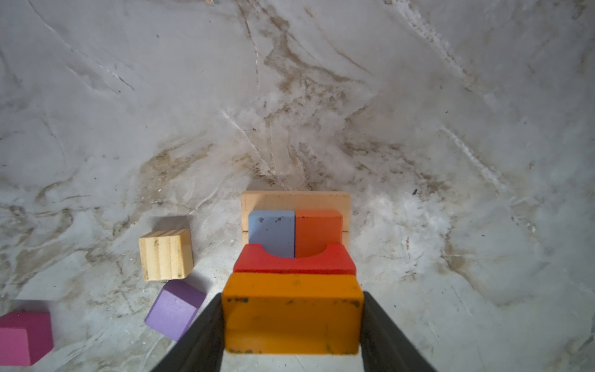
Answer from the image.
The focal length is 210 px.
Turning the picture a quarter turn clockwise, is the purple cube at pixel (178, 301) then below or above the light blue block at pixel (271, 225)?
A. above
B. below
A. above
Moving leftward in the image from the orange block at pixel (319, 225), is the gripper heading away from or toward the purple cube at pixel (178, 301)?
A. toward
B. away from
A. toward
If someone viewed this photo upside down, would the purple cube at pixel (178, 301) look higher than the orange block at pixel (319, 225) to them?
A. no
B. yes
B. yes
